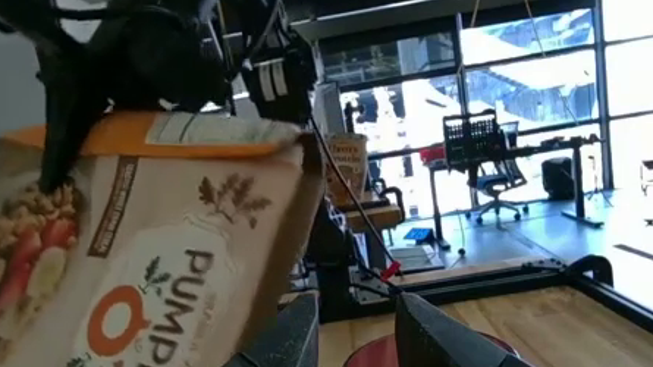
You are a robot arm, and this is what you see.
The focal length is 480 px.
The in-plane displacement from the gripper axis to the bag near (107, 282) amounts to 12.9cm to the left and 5.6cm down.
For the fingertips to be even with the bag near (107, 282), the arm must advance 14.0cm.
